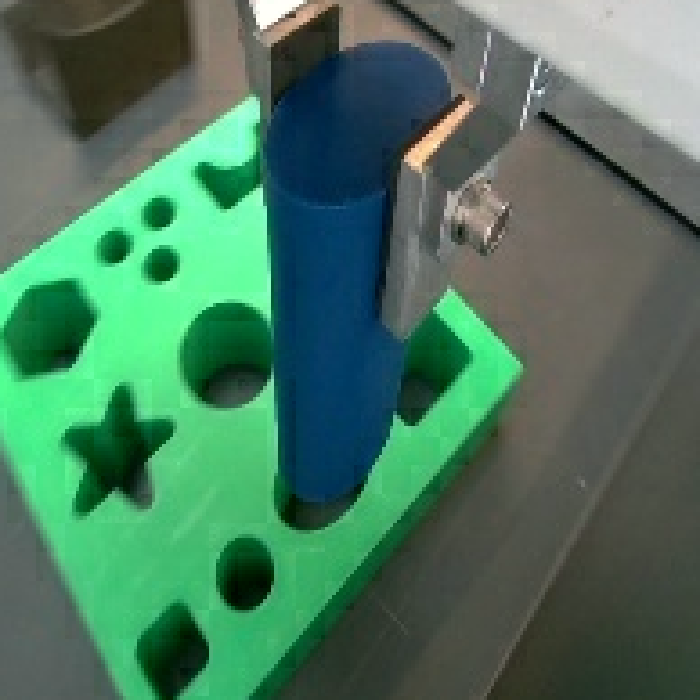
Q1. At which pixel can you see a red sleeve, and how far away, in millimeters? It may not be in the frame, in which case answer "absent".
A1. absent

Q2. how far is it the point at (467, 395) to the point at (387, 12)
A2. 339 millimeters

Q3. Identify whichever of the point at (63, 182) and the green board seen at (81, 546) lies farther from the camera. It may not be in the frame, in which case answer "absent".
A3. the point at (63, 182)

